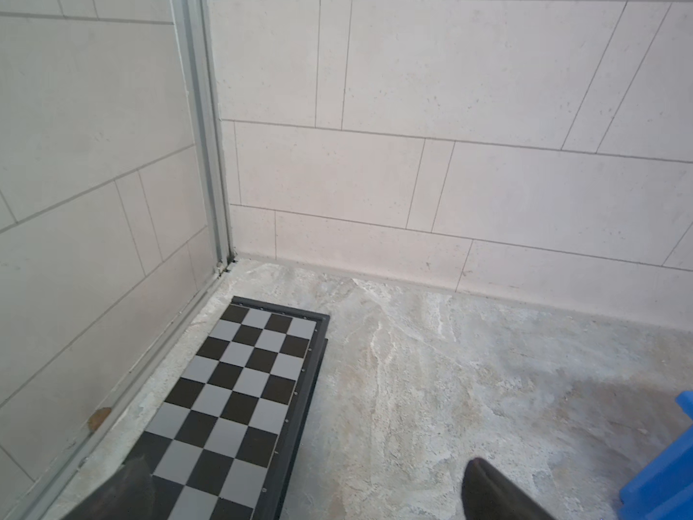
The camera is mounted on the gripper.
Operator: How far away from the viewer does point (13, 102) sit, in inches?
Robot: I'd say 9.0 in.
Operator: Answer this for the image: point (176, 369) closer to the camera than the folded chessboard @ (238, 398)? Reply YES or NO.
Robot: NO
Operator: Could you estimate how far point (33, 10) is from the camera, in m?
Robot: Estimated at 0.238 m.
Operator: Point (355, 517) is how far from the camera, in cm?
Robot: Around 24.0 cm.
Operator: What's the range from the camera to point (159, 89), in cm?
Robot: I'd say 37.6 cm.
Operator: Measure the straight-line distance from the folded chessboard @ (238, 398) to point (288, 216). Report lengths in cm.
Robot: Estimated: 29.8 cm.
